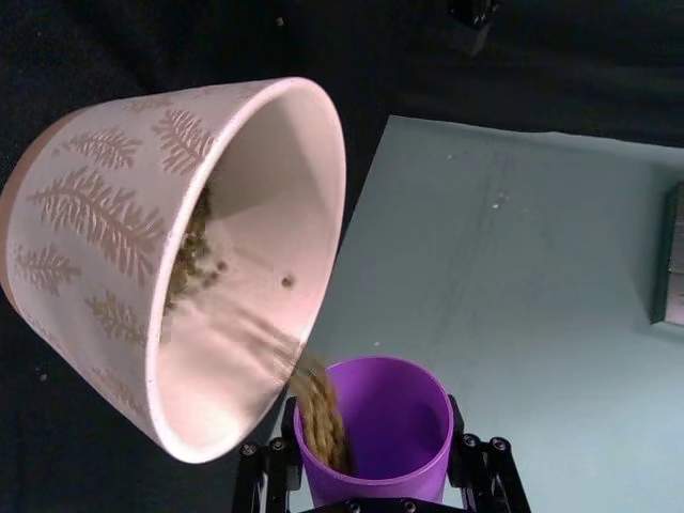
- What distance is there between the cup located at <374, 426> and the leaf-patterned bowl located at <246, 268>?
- roughly 9.4 cm
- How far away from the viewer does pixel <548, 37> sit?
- I'd estimate 65.8 cm.
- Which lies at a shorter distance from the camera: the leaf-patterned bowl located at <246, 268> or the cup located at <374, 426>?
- Pretty sure it's the cup.
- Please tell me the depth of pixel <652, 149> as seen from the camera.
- 75.0 cm from the camera.
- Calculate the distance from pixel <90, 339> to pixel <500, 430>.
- roughly 70.1 cm
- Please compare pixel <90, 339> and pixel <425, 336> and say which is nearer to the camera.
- Pixel <90, 339> is nearer.
